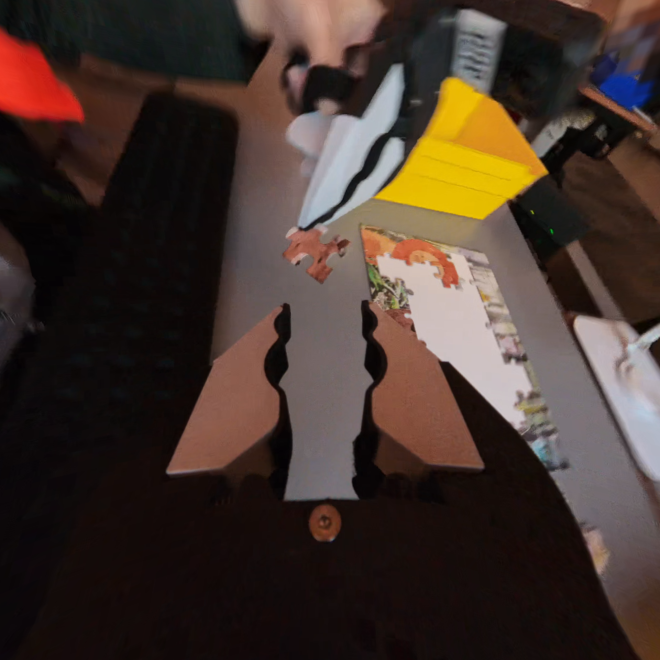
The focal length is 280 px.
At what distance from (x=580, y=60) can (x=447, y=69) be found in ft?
0.267

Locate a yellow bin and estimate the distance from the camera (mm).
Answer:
[460,160], 353 mm

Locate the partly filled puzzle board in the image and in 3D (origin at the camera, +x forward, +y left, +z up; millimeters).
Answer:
(450, 322), at (337, -146, 9)

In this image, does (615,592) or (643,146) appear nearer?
(615,592)

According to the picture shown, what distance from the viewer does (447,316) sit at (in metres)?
0.340

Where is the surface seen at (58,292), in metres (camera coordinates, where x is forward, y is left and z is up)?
(0.189, 0.185, 0.026)

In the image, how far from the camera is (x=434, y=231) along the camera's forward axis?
0.412 meters

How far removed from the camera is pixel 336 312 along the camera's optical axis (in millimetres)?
287

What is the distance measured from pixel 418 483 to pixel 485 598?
0.077 ft

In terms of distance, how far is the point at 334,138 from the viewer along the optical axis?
0.513ft

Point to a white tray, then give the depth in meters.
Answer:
(621, 385), 0.400 meters

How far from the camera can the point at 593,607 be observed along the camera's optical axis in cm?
4.4

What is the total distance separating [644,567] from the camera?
28.2cm

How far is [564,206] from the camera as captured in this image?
1.642ft

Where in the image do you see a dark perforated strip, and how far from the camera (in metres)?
(160,249), 0.228 metres

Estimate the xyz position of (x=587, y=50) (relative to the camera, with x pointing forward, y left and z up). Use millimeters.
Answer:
(138, -128, 139)

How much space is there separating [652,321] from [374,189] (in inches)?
80.62

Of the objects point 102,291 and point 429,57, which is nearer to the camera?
point 429,57

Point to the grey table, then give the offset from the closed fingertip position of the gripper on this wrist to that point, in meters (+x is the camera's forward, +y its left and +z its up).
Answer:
(322, 410), offset (0.083, 0.005, -0.082)

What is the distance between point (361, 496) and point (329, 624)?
0.658ft

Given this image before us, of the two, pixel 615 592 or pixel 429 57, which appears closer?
pixel 429 57

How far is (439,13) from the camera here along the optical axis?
0.510 ft
